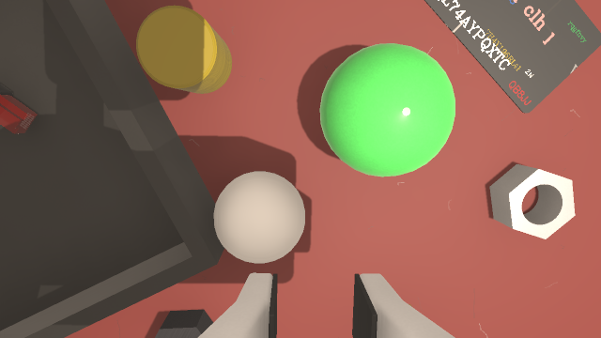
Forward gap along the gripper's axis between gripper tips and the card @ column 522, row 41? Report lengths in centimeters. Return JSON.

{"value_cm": 6.9}

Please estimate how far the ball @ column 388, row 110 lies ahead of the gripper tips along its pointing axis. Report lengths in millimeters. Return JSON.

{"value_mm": 14}

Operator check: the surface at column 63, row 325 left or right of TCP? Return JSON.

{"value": "left"}

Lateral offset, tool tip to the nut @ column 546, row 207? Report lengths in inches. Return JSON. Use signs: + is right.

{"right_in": 5.0}

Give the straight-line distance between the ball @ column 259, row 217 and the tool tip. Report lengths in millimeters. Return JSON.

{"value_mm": 42}

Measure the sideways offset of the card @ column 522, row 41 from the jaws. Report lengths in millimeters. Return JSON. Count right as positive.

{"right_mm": 110}

